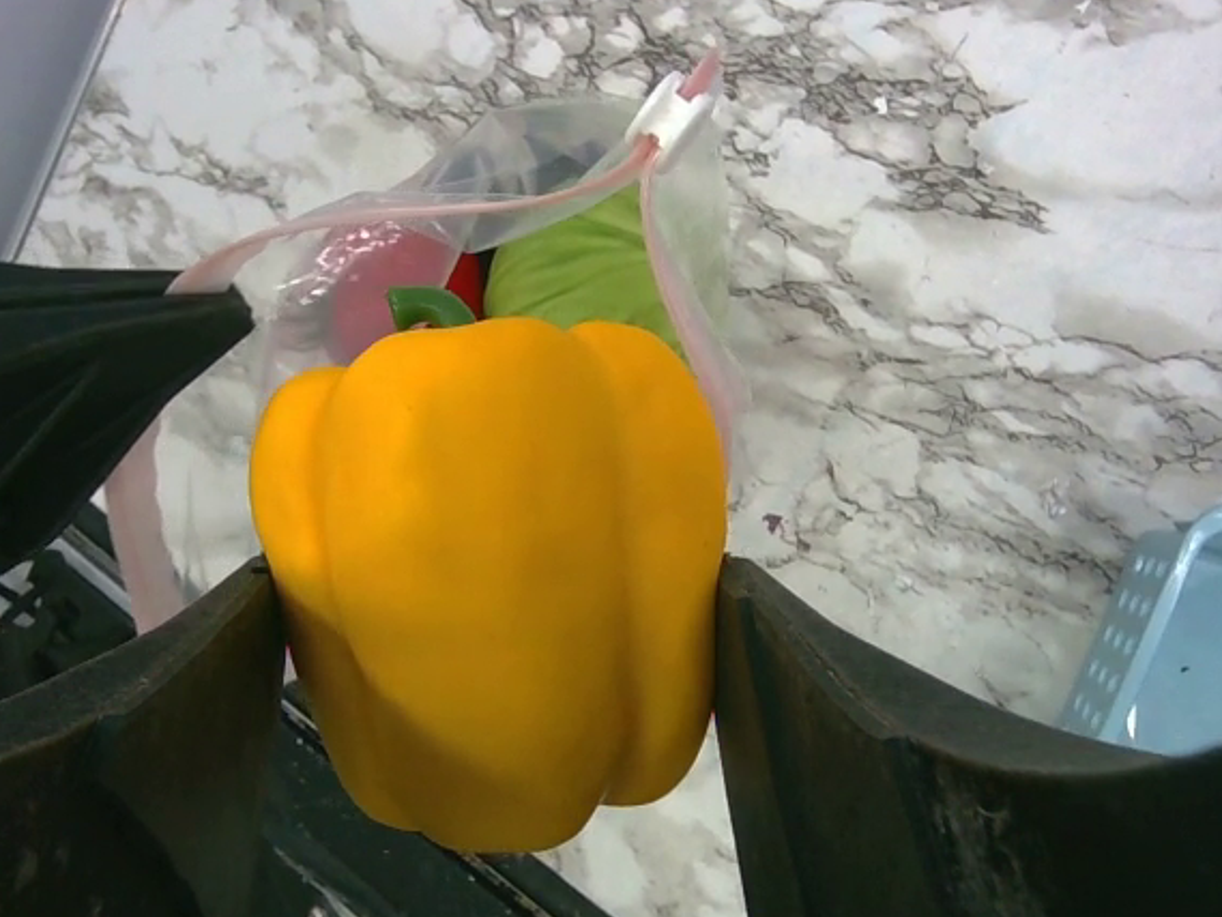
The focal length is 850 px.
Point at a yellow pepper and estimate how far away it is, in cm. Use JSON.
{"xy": [488, 499], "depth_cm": 11.3}
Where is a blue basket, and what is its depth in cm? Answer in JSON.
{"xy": [1167, 714], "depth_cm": 33.5}
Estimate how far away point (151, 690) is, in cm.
8.8
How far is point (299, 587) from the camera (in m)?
0.125
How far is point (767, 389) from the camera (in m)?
0.395
